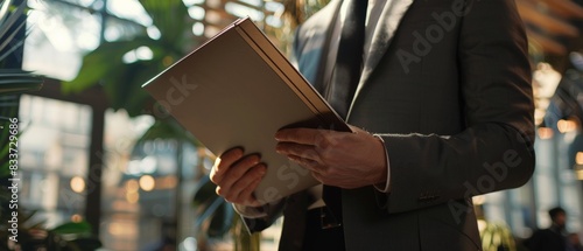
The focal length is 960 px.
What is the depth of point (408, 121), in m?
1.528
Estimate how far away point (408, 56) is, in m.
1.555
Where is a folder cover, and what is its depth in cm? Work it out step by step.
Location: (244, 102)
Edge pixels: (183, 57), (316, 181)
Apparent span = sqrt((316 - 183)^2 + (181 - 57)^2) = 182 px
Real span ≈ 27.0 cm
Depth = focal length * real span / apparent span = 960 * 27.0 / 182 = 142.4 cm
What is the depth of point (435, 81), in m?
1.534
